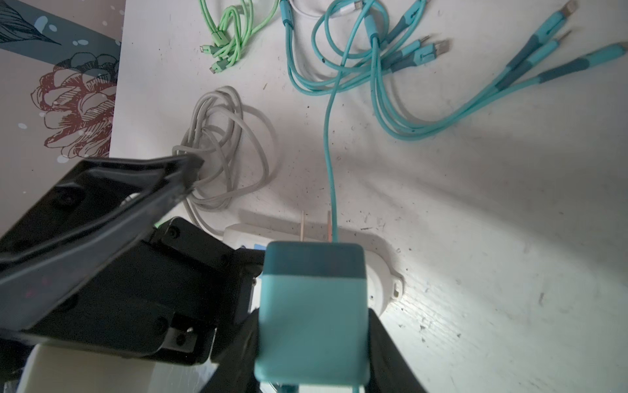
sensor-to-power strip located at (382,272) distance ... 0.178m
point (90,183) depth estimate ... 0.099m
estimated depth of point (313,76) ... 0.224m
